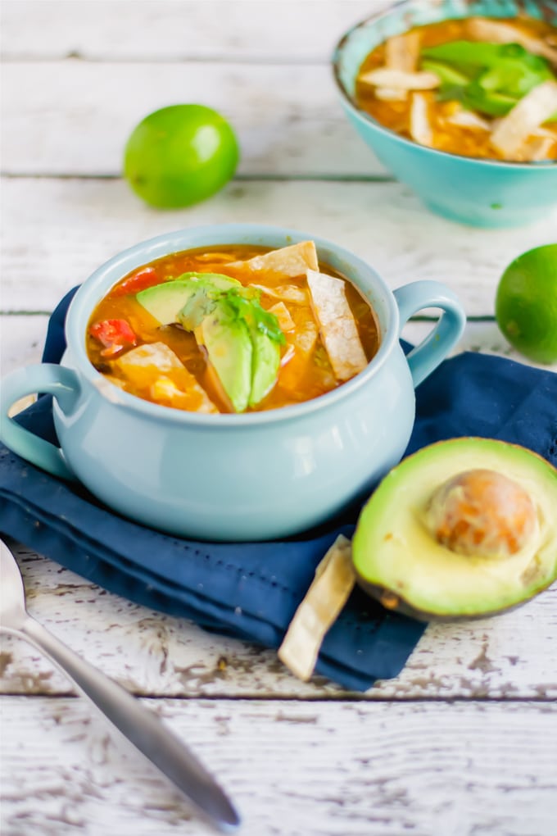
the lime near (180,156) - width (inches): 2.0
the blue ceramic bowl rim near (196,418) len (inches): 4.6
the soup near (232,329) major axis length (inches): 4.1
